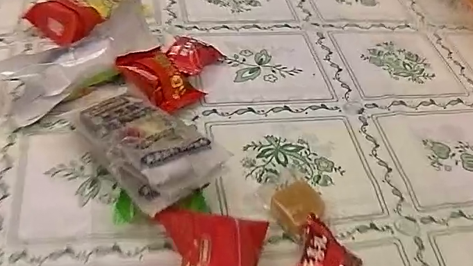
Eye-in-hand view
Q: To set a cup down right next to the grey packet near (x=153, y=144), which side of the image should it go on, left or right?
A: left
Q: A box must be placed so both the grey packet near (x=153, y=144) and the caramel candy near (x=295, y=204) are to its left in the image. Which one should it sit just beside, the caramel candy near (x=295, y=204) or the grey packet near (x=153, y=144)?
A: the caramel candy
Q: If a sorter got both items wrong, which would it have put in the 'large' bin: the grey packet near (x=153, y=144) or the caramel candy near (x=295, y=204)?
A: the caramel candy
